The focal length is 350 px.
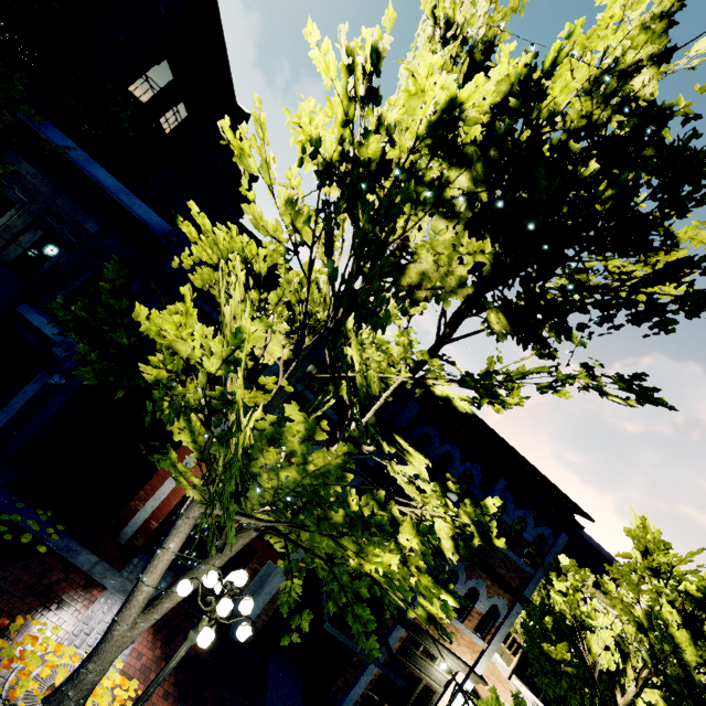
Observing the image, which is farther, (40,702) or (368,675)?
(368,675)

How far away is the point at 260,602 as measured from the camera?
34.1ft

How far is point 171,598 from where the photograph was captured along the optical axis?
6422 millimetres

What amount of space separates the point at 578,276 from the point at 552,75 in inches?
225

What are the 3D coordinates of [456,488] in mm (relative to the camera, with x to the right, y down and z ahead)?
(2330, 3052, 7973)

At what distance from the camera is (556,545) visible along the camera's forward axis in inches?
477

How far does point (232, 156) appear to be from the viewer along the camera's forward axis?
18422mm

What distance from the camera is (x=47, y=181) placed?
966 cm

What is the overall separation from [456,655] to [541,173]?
13.7 meters

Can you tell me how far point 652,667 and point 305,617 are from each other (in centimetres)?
896

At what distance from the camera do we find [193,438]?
576cm

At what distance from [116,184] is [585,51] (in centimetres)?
1116

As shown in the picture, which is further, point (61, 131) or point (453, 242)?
point (61, 131)

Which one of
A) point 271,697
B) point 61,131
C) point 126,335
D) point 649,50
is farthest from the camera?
point 61,131

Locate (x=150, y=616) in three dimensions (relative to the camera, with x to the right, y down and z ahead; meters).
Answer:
(-3.61, 4.70, 6.30)

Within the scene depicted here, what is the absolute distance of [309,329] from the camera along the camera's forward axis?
314 inches

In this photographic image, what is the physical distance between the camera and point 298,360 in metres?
6.34

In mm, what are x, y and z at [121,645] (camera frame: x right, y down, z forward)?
(-4015, 5088, 6133)

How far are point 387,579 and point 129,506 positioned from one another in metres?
9.24

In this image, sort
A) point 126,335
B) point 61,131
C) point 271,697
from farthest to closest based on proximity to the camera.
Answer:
point 61,131, point 271,697, point 126,335

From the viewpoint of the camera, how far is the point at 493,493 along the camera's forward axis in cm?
1182

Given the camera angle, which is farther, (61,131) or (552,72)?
(61,131)

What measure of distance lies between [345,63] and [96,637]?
37.2 ft
